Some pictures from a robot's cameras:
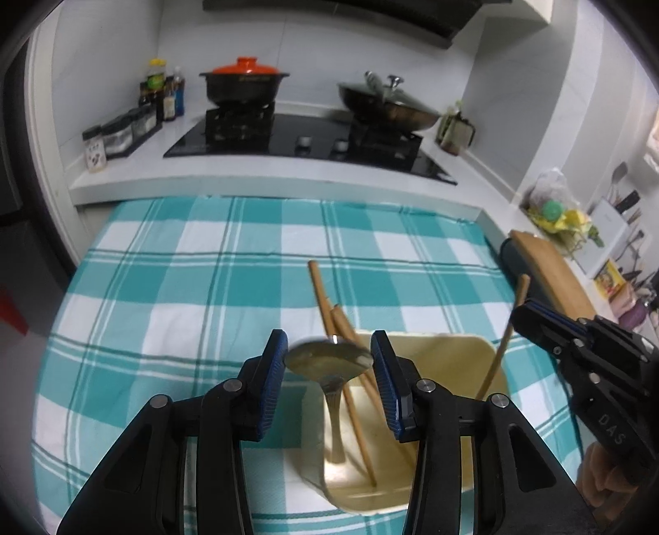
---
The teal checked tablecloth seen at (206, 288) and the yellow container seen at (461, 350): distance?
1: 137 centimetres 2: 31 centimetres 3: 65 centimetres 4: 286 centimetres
2
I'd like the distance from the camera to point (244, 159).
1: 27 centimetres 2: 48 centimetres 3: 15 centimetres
2
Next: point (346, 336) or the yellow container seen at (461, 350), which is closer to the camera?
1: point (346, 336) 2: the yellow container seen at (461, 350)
1
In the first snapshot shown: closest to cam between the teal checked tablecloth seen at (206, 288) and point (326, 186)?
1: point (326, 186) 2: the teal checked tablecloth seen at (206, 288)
2
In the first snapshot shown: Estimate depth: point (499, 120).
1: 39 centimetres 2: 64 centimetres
2
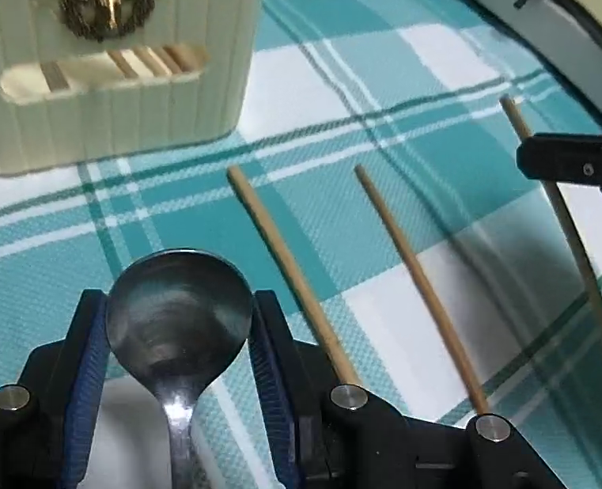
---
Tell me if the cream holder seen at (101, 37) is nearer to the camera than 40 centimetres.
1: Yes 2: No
1
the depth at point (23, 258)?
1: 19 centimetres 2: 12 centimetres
1
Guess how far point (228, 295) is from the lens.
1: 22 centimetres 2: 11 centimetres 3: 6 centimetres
2
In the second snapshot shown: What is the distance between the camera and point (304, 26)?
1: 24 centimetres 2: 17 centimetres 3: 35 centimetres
3
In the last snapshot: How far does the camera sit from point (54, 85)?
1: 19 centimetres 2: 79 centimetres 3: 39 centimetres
1
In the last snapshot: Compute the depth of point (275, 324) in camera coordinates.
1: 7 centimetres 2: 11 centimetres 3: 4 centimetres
2
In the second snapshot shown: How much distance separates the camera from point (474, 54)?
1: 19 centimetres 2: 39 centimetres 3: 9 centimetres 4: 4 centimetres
2
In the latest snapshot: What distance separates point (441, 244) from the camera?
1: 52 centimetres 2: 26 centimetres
2
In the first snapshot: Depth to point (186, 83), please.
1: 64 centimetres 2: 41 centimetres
1
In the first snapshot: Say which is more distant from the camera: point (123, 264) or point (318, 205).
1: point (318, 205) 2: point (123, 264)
1
